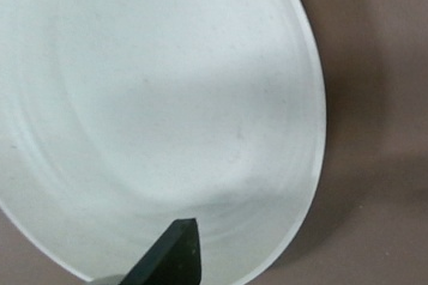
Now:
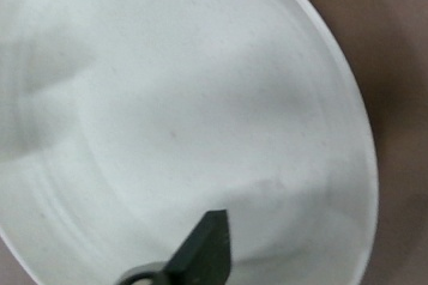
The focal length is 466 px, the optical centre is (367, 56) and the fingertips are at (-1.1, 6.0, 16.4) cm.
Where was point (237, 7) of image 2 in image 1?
out of view
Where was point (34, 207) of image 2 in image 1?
[6, 138]
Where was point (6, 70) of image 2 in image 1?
out of view
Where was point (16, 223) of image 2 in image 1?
out of view
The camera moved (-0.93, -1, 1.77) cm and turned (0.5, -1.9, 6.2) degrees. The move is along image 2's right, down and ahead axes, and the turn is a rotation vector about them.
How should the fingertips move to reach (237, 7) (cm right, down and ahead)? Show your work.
Same point in image 1: out of view, so can't triangulate
Depth by eye ~ 17.8 cm
Right of the camera = (x - centre x) * depth / focal length = (237 - 367) * 17.8 / 466 = -5.0 cm
Down from the camera = (y - centre y) * depth / focal length = (7 - 56) * 17.8 / 466 = -1.9 cm
Offset = (right, down, depth) - fingertips = (-5.0, -1.9, 17.8) - (-1.1, 6.0, 16.4) = (-3.9, -7.9, 1.4) cm
If I closed now, would that point be between the fingertips? no
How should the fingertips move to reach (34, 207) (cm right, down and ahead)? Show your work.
Same point in image 1: (6, 138)
Lens distortion: small
With the camera's turn undone = (6, 138) rotated by (-0.5, 1.9, -6.2) degrees = (40, 177)
Parallax in y = 177 - 207 = -30 px
Pixels from centre = 177 - 56 = 121 px
Depth = (focal length * move down - pixels from centre * move ahead) / parallax = (466 * (-1) - 121 * 1.77) / (-30) = (-466 - 214.17) / (-30) = -680.17 / (-30) = 22.7 cm
Right of the camera ~ -16.5 cm
Down from the camera ~ 7.5 cm
Offset = (right, down, depth) - fingertips = (-16.5, 7.5, 22.7) - (-1.1, 6.0, 16.4) = (-15.4, 1.5, 6.3) cm
If I closed now, would that point be between the fingertips? no
